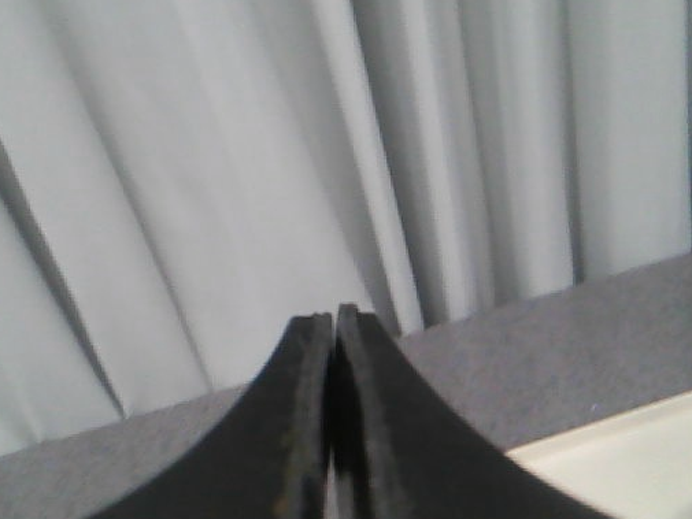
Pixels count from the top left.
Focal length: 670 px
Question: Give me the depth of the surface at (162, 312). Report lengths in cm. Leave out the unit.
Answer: 65.6

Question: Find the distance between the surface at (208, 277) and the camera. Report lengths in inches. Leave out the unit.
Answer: 26.5

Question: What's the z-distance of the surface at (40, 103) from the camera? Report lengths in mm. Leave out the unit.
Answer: 546

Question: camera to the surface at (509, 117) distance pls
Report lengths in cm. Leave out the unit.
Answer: 66.6

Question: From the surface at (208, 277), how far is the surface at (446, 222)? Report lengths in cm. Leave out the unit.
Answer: 24.8

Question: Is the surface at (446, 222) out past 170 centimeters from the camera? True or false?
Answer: False.

